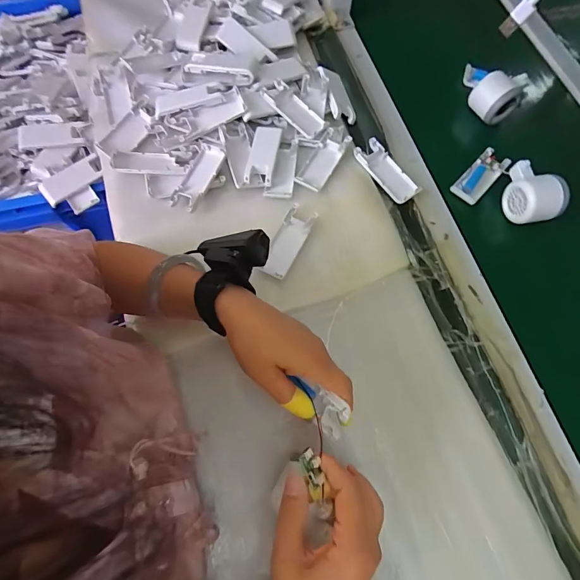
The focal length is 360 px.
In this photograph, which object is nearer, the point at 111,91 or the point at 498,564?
the point at 498,564

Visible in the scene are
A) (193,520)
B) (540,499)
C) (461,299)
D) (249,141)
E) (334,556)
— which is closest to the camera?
(334,556)

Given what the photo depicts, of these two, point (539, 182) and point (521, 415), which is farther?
point (539, 182)

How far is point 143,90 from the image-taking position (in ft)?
1.754

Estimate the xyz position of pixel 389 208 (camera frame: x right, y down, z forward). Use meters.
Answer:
(0.137, -0.112, 0.498)

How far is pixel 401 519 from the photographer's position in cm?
37.0

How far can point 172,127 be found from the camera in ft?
1.678

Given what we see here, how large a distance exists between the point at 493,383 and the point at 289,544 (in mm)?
291

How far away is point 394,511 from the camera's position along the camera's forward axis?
1.223ft

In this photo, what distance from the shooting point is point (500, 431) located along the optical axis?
1.294ft

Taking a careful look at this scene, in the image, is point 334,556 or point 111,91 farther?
point 111,91

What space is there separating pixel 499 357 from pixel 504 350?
1.2 cm

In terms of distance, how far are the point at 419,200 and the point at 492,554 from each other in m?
0.407

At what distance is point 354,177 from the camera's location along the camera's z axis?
1.657ft

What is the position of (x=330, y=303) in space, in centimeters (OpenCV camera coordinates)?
(4.9, 1.7, 44.0)

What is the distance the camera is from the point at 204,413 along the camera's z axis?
38.4cm

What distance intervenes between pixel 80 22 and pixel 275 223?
0.649m

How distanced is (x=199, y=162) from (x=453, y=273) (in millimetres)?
367

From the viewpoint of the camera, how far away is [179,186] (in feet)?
1.578

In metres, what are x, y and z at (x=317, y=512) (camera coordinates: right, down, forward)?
(0.023, 0.183, 0.298)

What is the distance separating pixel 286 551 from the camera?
0.255m

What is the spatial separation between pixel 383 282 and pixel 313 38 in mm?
477

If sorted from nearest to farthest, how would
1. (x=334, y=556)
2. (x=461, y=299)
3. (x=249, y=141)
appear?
(x=334, y=556) < (x=461, y=299) < (x=249, y=141)
